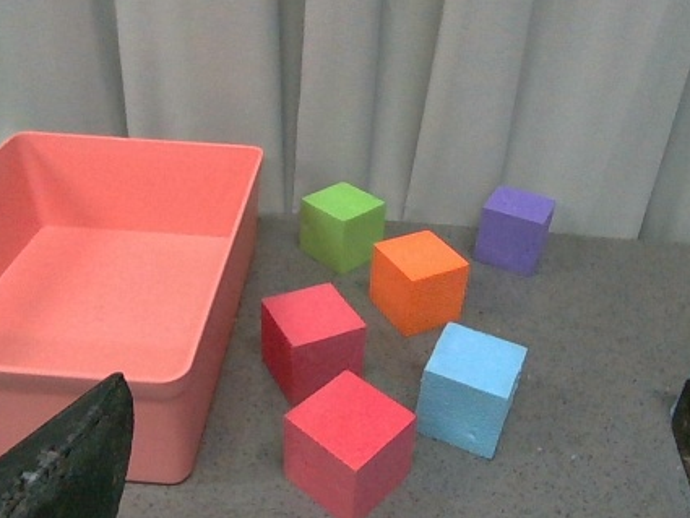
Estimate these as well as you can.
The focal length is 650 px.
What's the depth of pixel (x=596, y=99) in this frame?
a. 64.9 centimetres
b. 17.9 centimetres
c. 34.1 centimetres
a
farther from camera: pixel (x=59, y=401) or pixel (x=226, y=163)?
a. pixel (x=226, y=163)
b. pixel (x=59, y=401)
a
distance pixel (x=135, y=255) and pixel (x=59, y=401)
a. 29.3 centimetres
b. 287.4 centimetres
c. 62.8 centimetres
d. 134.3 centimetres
a
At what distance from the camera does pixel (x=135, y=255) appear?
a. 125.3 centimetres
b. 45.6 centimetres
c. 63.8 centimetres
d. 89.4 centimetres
c
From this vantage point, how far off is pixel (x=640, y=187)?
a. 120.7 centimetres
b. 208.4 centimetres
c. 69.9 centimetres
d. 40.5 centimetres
c
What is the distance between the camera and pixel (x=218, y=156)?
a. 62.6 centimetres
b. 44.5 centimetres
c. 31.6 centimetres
a
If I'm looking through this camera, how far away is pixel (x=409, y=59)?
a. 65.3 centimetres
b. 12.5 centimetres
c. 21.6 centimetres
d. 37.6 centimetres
a
